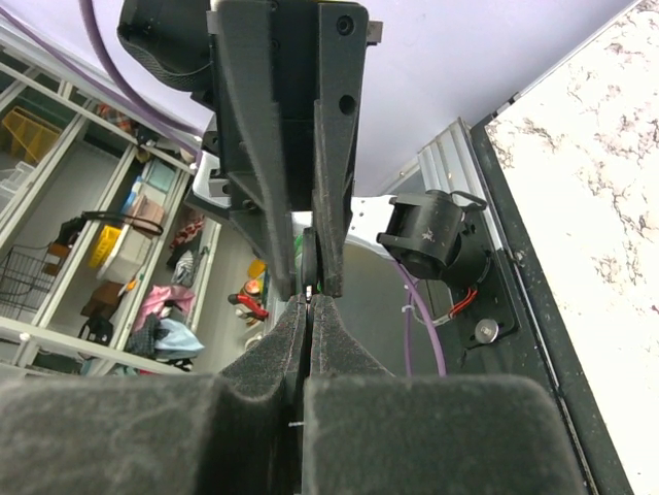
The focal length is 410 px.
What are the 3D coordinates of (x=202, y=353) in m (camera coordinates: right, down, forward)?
(-0.669, 0.527, 2.066)

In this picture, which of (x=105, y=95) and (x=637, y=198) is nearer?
(x=637, y=198)

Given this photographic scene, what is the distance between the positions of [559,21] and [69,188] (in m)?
2.394

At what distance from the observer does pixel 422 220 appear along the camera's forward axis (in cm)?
42.8

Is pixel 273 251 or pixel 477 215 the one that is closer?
pixel 273 251

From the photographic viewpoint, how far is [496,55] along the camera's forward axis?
0.592 meters

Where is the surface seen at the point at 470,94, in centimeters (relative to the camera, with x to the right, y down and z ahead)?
(22.0, -25.0, 64.3)

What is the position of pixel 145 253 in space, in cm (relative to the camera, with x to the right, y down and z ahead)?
(-98.4, 1.5, 211.5)

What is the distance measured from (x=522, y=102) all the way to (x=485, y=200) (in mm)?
157

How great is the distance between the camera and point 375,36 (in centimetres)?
19.2

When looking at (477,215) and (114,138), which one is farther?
(114,138)

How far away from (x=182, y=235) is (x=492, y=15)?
8.138ft

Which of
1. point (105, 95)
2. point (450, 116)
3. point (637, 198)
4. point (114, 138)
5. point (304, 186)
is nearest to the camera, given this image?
point (304, 186)

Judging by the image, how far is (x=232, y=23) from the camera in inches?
6.18

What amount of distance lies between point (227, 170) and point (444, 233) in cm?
28.3

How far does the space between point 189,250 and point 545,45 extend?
7.603 ft

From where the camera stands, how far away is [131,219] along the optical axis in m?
2.136

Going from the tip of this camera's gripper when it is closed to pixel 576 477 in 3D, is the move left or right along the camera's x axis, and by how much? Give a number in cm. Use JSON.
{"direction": "right", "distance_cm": 2.3}

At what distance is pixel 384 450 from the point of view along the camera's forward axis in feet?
0.098

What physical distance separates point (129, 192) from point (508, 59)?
7.373 ft

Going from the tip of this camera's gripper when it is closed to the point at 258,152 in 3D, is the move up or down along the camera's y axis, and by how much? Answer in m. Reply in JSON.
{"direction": "up", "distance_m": 0.058}

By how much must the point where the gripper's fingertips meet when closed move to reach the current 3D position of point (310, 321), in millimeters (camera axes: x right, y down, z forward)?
(-1, 3, -22)

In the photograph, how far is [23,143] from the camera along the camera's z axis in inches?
83.86

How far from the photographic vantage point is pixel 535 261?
0.459 meters

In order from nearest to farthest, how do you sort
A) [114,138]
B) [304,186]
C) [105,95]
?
[304,186], [105,95], [114,138]

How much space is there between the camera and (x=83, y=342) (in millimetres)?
1702

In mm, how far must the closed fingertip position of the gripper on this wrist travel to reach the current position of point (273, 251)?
27
